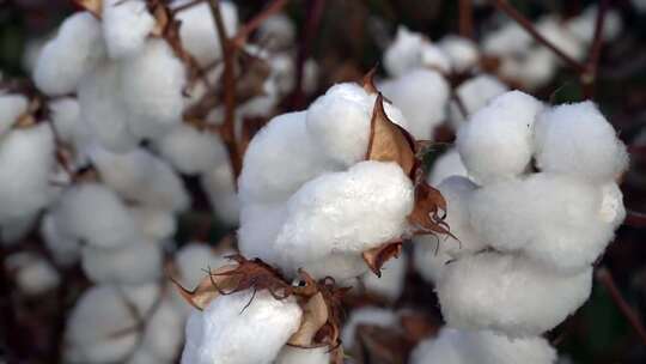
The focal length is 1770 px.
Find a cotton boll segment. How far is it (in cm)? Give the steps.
Location: (509, 295)
Edge pixels: (438, 292), (587, 296)
Size in pixels = √((587 − 438)² + (296 − 292)²) = 149 px
Actual size ≈ 3.9 cm
Distance from the camera = focal length × actual size / size in pixels = 1770 × 3.9 / 149 = 46.3 cm
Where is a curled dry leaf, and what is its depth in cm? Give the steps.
Location: (382, 255)
Edge pixels: (367, 265), (402, 242)
Size in pixels = √((402 − 367)² + (265 − 242)²) = 42 px
Actual size ≈ 1.0 cm
Distance from the camera = focal length × actual size / size in pixels = 1770 × 1.0 / 42 = 42.1 cm
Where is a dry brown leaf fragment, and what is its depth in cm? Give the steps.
Location: (389, 140)
Edge pixels: (375, 102), (408, 175)
Size in pixels = √((408 − 375)² + (175 − 102)²) = 80 px
Actual size ≈ 2.0 cm
Distance from the camera = focal length × actual size / size in pixels = 1770 × 2.0 / 80 = 44.2 cm
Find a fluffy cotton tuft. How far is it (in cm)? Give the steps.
Location: (579, 143)
Edge pixels: (536, 123), (627, 165)
Size in pixels = √((627 − 536)² + (165 − 123)²) = 100 px
Actual size ≈ 2.6 cm
Distance from the camera = focal length × actual size / size in pixels = 1770 × 2.6 / 100 = 46.0 cm
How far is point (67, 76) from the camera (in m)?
0.563
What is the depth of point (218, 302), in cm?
44.3
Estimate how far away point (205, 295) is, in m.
0.452
